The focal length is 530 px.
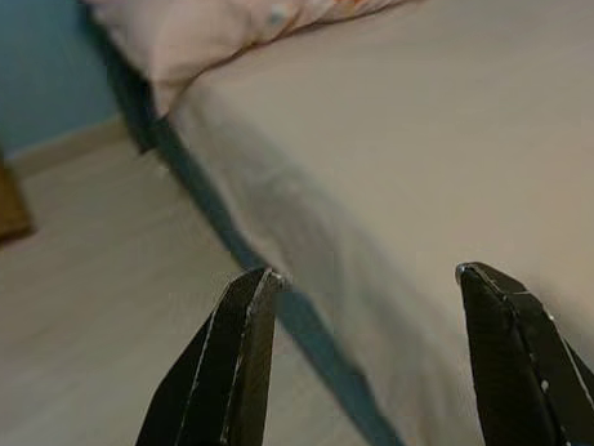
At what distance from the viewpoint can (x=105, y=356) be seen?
962 mm

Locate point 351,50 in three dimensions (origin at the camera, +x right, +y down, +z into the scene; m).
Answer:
(0.088, -0.275, 0.839)

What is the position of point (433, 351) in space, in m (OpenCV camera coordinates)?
(0.133, 0.124, 0.501)

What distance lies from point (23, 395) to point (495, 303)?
3.329 ft

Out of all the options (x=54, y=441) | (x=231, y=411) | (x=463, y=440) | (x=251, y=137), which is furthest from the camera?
(x=54, y=441)

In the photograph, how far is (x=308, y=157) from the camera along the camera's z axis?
669 mm

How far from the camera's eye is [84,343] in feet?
3.218

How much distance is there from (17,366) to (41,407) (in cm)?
9.6

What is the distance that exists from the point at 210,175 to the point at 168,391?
82.3 centimetres

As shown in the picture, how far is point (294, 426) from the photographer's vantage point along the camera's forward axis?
0.877 m

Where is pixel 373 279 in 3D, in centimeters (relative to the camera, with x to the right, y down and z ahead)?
(8.2, 6.0, 55.9)

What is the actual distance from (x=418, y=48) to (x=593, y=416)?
2.740 feet

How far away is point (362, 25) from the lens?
900 millimetres

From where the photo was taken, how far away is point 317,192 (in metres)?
0.628

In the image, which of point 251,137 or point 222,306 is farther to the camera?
point 251,137

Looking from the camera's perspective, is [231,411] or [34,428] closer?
[231,411]

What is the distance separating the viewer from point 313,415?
2.907 ft

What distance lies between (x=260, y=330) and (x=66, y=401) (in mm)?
953

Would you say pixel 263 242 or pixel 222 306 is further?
pixel 263 242

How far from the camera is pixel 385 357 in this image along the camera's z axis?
22.78 inches

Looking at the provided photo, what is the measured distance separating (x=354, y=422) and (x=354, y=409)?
45 millimetres

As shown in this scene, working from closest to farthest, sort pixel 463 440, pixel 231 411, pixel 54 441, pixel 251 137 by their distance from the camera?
pixel 231 411, pixel 463 440, pixel 251 137, pixel 54 441

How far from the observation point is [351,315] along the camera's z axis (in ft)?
2.038
